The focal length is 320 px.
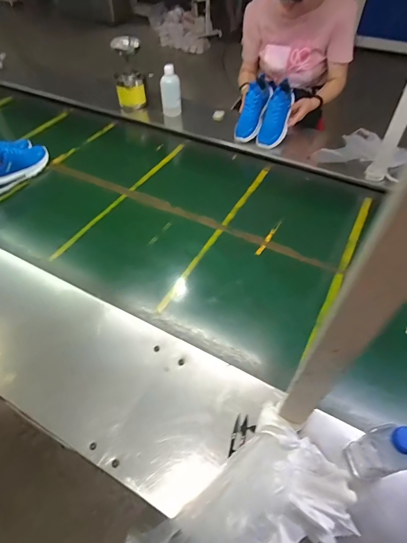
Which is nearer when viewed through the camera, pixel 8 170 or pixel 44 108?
pixel 8 170

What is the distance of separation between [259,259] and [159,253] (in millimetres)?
278

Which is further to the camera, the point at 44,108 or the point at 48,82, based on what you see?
the point at 48,82

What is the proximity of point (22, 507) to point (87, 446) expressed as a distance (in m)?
0.811

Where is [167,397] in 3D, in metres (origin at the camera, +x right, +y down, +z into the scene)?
(-0.070, 0.245, 0.626)

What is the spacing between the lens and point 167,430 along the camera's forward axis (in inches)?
23.30

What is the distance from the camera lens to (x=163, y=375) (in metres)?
0.647

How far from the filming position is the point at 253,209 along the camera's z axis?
4.221ft

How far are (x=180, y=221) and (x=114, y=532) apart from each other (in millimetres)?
1018

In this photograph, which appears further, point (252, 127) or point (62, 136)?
point (62, 136)

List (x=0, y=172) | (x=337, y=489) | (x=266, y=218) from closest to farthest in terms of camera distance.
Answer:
1. (x=337, y=489)
2. (x=0, y=172)
3. (x=266, y=218)

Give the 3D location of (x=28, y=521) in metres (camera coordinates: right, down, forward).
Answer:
(-0.576, 0.822, 1.055)

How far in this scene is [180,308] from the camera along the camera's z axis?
2.526ft

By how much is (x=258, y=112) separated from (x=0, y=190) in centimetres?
89.9

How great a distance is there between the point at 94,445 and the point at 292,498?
33.8 centimetres

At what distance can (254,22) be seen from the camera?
1.205 m

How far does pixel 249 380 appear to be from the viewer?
62.4cm

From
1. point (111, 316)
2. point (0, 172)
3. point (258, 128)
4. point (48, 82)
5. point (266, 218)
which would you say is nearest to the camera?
point (111, 316)

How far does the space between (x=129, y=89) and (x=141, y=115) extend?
107mm

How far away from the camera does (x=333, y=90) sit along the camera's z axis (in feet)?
4.085

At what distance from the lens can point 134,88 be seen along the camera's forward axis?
4.184ft

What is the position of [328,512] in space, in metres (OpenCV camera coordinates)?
(0.186, 0.357, 0.477)

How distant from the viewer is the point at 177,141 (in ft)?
4.277
